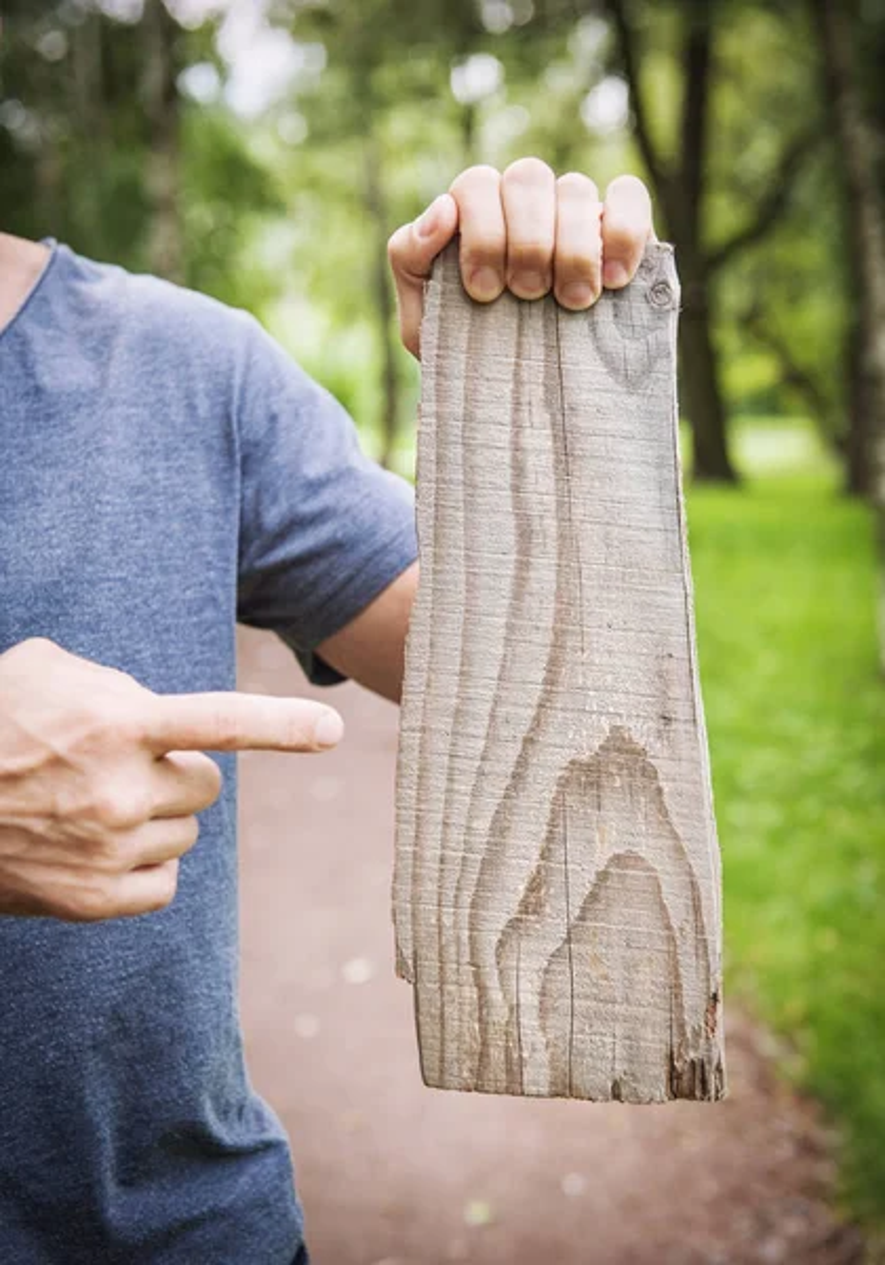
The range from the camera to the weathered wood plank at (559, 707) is 26.6 inches.
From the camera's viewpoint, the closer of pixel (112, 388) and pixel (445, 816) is pixel (445, 816).
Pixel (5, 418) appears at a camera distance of 30.8 inches.
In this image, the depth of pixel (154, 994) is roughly 30.9 inches.
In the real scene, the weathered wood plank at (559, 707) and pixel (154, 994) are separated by 9.4 inches, point to point.
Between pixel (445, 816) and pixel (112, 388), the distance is 10.7 inches.
